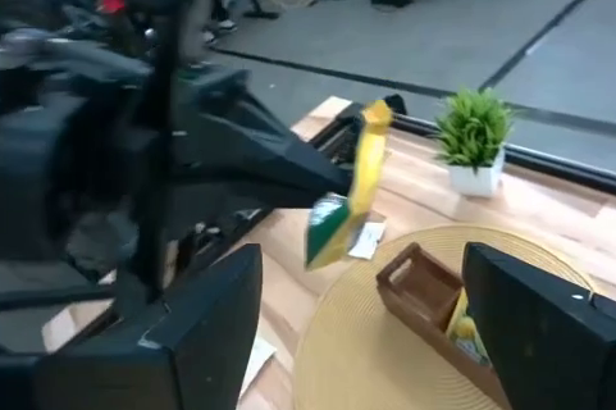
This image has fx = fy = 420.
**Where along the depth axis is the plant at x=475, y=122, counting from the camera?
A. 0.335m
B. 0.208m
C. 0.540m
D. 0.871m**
C.

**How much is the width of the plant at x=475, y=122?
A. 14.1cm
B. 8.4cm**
B.

